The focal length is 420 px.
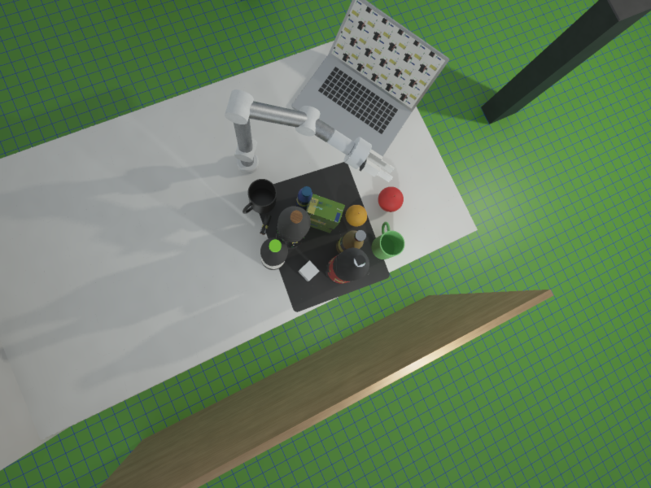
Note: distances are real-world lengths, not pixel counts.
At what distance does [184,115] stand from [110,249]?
19.10 inches

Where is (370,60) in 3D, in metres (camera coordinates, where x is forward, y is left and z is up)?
(1.405, -0.151, 0.614)

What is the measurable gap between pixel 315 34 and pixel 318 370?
1.756 metres

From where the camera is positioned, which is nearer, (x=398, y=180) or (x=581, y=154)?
(x=398, y=180)

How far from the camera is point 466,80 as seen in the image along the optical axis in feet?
7.784

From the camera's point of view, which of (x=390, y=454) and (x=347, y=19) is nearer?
(x=347, y=19)

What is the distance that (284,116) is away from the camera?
1.034 meters

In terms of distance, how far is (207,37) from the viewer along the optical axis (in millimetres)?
2192

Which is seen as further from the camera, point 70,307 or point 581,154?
point 581,154

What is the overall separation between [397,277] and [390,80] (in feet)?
3.430

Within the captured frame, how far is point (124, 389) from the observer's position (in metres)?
1.226

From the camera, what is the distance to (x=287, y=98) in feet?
4.666

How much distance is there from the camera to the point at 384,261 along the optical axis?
1390 mm

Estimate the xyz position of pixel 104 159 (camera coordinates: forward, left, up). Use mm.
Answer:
(1309, 689, 265)

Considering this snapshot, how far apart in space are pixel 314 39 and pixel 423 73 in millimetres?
1136

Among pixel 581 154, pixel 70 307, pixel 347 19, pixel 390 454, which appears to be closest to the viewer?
pixel 70 307

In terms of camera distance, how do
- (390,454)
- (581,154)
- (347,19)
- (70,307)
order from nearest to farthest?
(70,307)
(347,19)
(390,454)
(581,154)

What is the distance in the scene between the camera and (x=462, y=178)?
2285 mm

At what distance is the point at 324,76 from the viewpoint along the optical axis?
4.722ft

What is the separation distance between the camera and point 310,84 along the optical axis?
1428mm

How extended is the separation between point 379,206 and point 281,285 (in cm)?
42.2

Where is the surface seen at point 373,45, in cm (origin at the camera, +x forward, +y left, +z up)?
(136.5, -15.7, 64.7)

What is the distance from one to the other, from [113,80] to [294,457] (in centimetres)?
203.2
